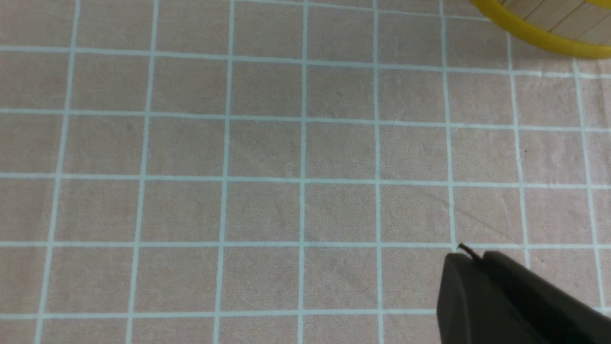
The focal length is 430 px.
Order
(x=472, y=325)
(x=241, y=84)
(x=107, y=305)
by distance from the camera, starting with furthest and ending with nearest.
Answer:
(x=241, y=84), (x=107, y=305), (x=472, y=325)

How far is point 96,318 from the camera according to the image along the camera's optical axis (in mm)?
245

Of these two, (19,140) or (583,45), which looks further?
(583,45)

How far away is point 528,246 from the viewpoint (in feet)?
0.920

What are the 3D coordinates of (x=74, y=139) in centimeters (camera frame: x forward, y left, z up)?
(26.5, 14.3, 2.3)

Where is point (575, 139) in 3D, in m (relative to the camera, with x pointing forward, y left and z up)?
(0.299, -0.184, 0.026)

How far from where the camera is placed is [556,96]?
303 millimetres

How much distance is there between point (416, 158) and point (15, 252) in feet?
0.812

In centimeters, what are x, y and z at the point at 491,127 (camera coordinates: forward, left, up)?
(29.4, -12.4, 3.4)

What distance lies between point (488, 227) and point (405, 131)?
8.2cm

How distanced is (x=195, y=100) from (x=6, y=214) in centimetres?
12.8

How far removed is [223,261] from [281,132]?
0.290 feet

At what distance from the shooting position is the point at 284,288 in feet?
0.852

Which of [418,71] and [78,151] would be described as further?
[418,71]

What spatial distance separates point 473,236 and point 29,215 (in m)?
0.271

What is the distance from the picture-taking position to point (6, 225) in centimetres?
25.0

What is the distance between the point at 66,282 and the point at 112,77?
0.417 ft

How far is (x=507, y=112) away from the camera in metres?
0.297

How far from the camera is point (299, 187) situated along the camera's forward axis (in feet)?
0.894

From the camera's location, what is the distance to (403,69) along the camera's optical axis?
296mm

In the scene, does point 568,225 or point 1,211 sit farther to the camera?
point 568,225

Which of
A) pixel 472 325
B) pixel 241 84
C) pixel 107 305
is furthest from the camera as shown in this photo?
pixel 241 84

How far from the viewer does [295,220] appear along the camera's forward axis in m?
0.268
